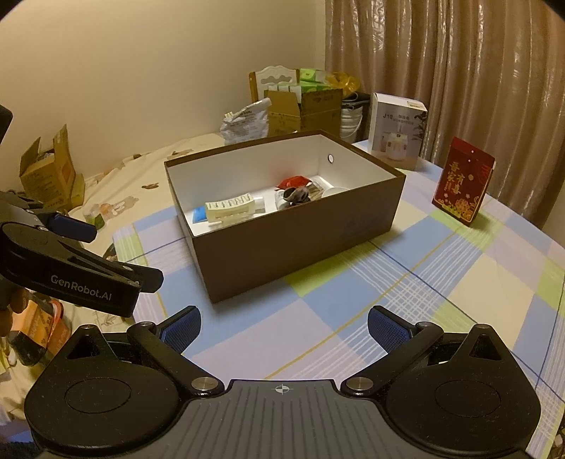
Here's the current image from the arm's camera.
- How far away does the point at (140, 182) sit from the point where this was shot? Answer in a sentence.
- The point at (140, 182) is at a depth of 126.5 centimetres.
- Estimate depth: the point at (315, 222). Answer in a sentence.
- From where the picture was taken, the point at (315, 222) is about 35.1 centimetres away.
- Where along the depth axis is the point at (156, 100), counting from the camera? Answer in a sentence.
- The point at (156, 100) appears at a camera distance of 141.0 centimetres.
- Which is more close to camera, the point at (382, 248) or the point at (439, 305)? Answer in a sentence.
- From the camera's viewpoint, the closer of the point at (382, 248) and the point at (439, 305) is the point at (439, 305).
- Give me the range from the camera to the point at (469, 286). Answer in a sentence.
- The point at (469, 286) appears at a camera distance of 36.0 centimetres.
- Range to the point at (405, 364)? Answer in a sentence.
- Along the camera's viewing axis, the point at (405, 364) is 6.4 centimetres out.
